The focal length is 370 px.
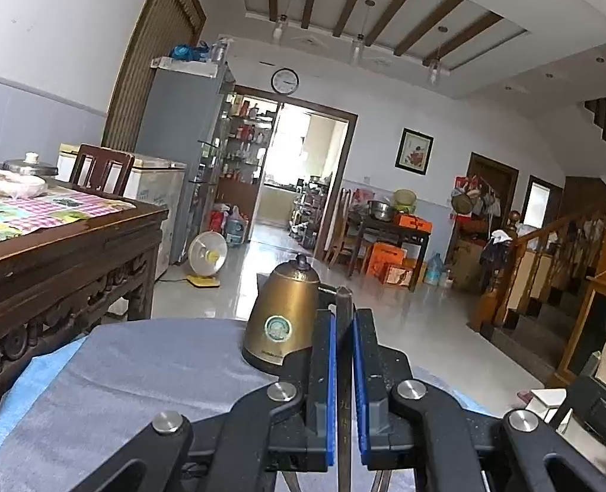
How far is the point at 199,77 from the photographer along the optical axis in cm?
280.4

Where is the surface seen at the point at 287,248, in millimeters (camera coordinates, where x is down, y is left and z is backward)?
(36, 200, -4805)

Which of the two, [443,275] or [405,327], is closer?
[405,327]

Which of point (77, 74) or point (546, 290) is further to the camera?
point (546, 290)

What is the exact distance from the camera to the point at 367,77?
455.4cm

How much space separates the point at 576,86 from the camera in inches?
122.19

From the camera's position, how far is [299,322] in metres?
0.68

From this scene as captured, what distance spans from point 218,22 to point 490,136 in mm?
4175

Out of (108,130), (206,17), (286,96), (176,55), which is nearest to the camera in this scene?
(108,130)

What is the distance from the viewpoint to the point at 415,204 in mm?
4871

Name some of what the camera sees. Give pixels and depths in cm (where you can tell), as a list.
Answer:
- grey cloth (148,382): 54.0 cm
- thin dark chopstick (344,352)
- brass kettle (288,323): 67.5 cm
- dark carved table (12,269)

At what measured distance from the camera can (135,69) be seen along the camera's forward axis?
245.6 cm

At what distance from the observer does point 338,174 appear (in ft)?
15.76

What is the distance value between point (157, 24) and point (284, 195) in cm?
304.8

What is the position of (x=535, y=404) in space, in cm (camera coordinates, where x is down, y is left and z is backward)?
(85.3, -118.2, -148.4)

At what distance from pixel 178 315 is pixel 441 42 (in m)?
3.63

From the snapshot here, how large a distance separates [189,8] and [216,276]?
2.67 meters

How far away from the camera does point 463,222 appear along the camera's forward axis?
4934 mm
